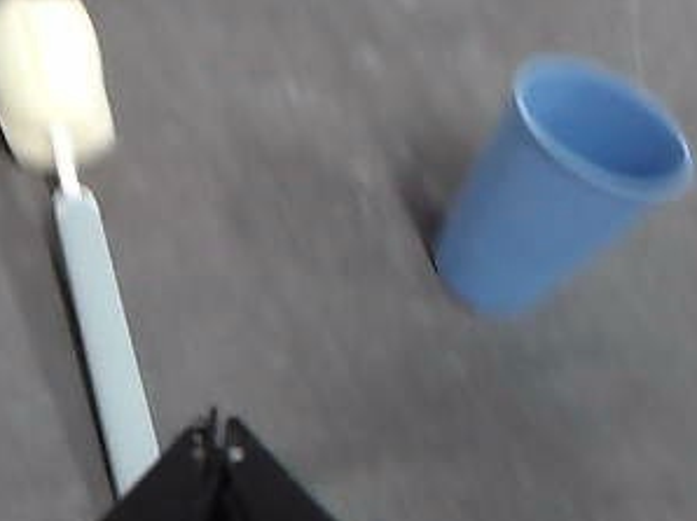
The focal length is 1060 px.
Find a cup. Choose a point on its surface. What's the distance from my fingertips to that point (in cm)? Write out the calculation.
Where the fingertips would meet: at (215, 453), depth: about 13.3 cm
Cup: at (543, 209), depth: about 45.3 cm
Ahead = object depth - fingertip depth = 45.3 - 13.3 = 32.0 cm
Right of the fingertips: about 14.0 cm
Down from the fingertips: about -4.0 cm
Total distance = sqrt(ahead^2 + right^2 + down^2) = sqrt(32.0^2 + 14.0^2 + (-4.0)^2) = 35.2 cm
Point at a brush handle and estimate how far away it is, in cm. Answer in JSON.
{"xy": [122, 412], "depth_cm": 40.3}
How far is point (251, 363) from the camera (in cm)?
45.7
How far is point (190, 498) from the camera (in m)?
0.108
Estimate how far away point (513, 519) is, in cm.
44.4
